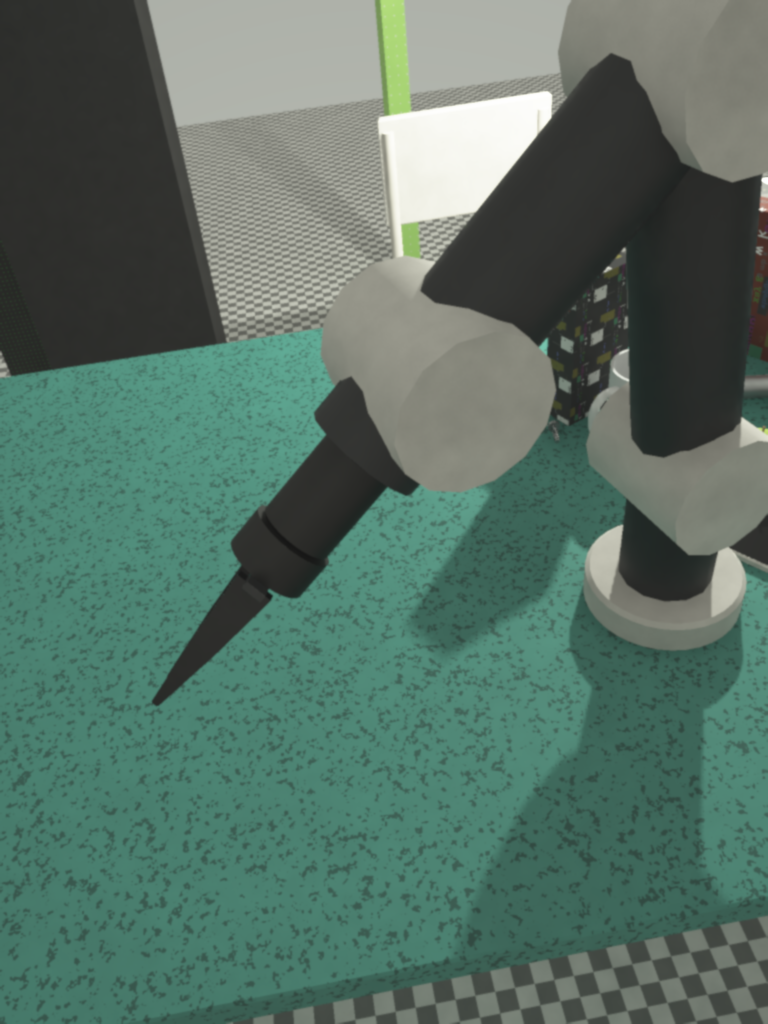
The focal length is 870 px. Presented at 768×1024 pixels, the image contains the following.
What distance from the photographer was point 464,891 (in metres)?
0.631

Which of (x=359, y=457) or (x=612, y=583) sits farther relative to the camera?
(x=612, y=583)

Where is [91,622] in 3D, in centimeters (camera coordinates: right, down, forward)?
(-29.0, 11.0, 86.7)

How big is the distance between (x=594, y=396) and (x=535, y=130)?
1341 mm

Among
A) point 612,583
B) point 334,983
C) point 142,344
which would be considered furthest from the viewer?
point 142,344

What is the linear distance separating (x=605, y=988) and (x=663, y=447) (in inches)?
42.37

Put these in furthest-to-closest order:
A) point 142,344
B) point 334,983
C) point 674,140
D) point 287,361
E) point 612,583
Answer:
point 142,344 > point 287,361 > point 612,583 > point 334,983 > point 674,140

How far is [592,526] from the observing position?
0.907 meters

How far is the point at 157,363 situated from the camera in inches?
48.76

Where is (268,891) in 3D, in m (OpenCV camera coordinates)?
(-0.085, 0.280, 0.644)

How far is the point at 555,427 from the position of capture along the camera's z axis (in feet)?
3.365

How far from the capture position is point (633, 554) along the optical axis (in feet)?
2.515

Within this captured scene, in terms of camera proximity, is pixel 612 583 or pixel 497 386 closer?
pixel 497 386

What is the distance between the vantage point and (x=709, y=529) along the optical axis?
692 millimetres

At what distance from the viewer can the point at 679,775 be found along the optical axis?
68.5 cm

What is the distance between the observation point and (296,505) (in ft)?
1.844

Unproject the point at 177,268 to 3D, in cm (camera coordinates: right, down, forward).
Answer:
(-44.2, -52.1, 187.2)

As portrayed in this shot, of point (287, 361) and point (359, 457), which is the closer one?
point (359, 457)

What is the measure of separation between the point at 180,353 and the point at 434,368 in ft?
2.777

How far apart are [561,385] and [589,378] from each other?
0.033 metres

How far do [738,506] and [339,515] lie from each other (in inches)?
13.14

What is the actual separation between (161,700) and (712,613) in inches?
18.44

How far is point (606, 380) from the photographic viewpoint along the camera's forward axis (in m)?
1.037
